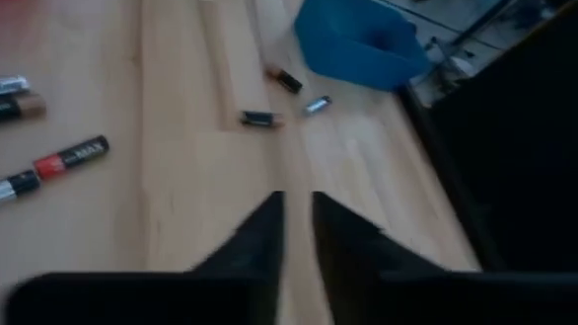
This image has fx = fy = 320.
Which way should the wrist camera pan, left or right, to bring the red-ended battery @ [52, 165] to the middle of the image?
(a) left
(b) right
(a) left
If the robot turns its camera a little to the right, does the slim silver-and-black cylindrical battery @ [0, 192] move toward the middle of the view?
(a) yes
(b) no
(b) no
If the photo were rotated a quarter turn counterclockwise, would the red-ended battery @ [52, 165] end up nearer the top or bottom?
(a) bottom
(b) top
(a) bottom
